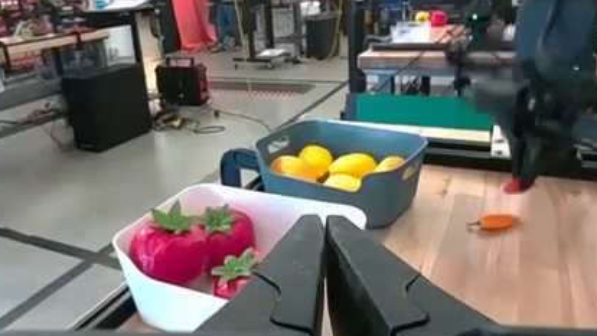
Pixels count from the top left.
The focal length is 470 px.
Prompt: If this photo were printed on clear film and viewed from the back, would the red tomato near (167,253) be on the right or left of the lemon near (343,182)?
Response: right

Prompt: Swinging the camera left or right: which one points it more away from the white basket near (176,307)?
Response: right

Prompt: To swap the places of the red tomato near (167,253) and the lemon, which way in the image must the lemon move, left or right?
Response: left

